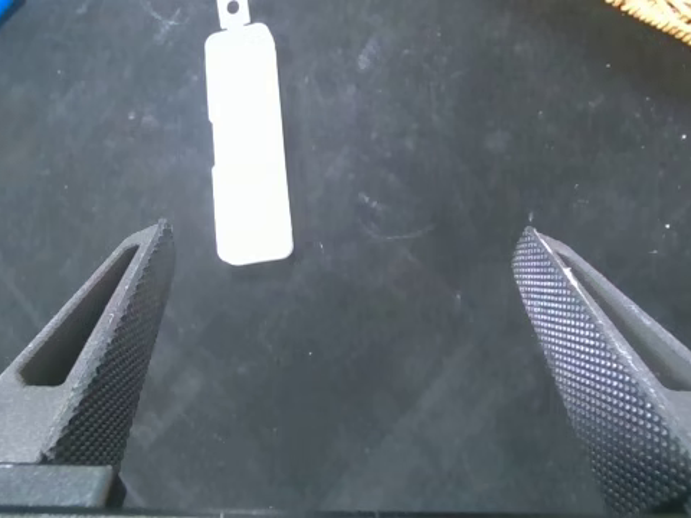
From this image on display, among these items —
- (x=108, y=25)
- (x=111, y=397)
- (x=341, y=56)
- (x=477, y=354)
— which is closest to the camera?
(x=111, y=397)

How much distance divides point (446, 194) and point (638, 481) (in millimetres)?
161

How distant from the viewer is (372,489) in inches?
8.24

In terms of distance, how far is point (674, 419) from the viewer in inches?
3.00

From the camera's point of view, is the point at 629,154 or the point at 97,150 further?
the point at 97,150

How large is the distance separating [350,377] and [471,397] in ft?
0.18

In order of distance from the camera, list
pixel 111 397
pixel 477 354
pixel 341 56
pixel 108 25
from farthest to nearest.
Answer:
pixel 108 25 > pixel 341 56 > pixel 477 354 > pixel 111 397

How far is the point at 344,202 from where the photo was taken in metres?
0.23

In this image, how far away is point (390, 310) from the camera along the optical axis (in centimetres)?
22.1

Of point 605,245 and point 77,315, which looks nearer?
point 77,315

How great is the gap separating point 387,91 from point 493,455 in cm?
17.8

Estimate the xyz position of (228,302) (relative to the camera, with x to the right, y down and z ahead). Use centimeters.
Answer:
(-6.0, 2.2, 23.4)

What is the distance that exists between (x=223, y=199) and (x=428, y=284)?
111 millimetres

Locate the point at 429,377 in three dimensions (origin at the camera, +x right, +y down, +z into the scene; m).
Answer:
(0.038, 0.054, 0.214)

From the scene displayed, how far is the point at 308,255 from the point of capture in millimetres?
232

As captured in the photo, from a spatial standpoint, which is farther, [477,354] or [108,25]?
[108,25]

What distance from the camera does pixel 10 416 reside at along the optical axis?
68mm

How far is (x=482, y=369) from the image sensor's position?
0.21 meters

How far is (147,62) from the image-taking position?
0.27 m

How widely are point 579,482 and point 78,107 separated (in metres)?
0.32

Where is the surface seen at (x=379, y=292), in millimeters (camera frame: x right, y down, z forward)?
(16, 16, 223)

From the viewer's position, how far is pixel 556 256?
11.3 cm
